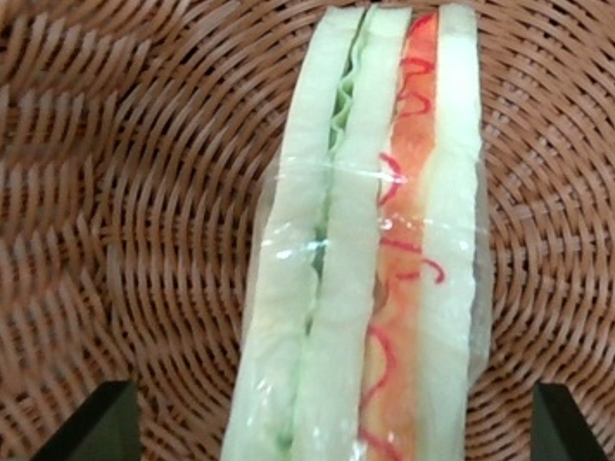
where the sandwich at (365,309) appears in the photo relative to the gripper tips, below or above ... Above
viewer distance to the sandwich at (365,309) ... 5.6 inches
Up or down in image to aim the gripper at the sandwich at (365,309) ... Up
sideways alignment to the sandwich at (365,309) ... Right by 0.3 inches
